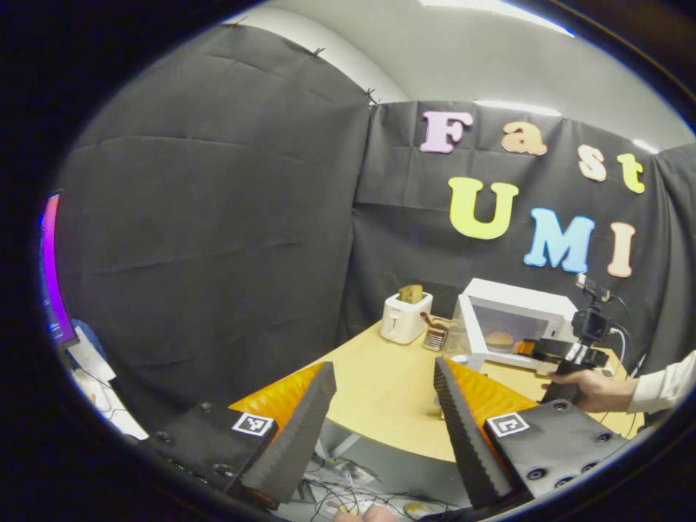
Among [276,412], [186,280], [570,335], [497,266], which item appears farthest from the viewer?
[497,266]

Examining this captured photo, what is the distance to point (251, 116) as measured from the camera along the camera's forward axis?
0.666 m

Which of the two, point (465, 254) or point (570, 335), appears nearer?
point (570, 335)

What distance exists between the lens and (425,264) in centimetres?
111.7

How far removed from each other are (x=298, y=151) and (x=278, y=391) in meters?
1.010

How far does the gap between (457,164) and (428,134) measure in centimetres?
28.4

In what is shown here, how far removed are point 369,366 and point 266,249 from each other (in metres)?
0.604

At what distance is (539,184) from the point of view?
2.578 ft

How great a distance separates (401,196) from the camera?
1154mm

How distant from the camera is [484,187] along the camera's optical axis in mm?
943

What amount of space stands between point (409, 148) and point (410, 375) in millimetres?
1232

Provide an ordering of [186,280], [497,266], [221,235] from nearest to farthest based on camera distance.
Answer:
[186,280] → [221,235] → [497,266]

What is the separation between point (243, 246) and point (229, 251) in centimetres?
5.9

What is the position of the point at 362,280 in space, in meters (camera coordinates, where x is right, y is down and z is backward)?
(0.081, 0.122, -1.285)

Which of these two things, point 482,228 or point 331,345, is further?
point 331,345

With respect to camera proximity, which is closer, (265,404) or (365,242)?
(265,404)

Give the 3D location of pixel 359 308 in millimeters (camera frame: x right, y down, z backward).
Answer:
(64, 308, -1296)

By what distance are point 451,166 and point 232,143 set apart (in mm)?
1022

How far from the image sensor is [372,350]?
726 mm

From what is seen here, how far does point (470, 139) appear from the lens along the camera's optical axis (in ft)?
3.111

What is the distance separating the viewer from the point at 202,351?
2.162ft

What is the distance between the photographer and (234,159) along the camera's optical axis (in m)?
0.680

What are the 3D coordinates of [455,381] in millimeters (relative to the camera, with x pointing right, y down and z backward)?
(56, 76, -101)
